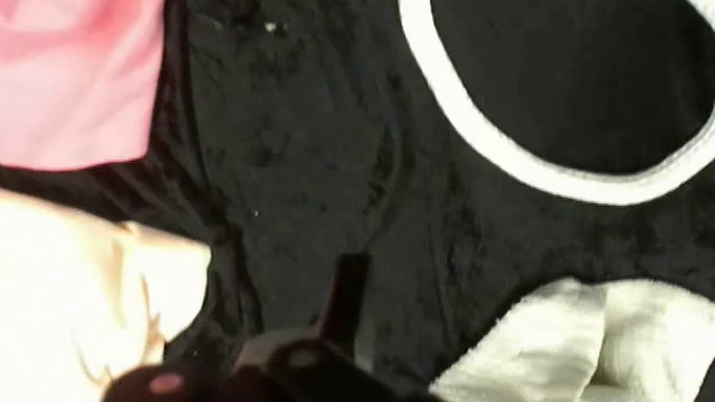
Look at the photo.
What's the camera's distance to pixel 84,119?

39.2 centimeters.

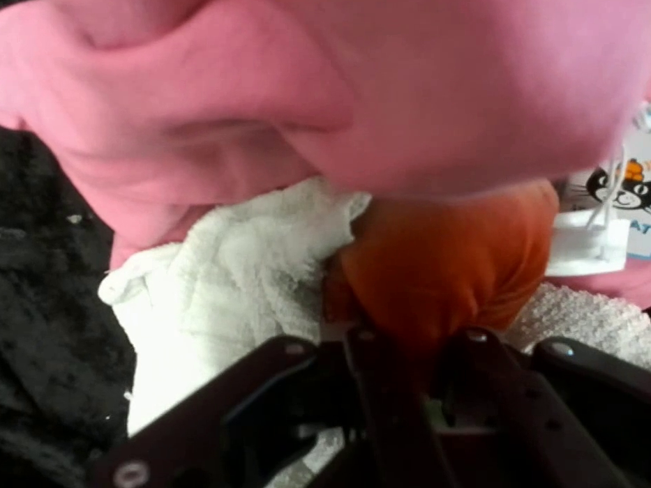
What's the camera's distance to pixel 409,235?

13.3 centimeters.

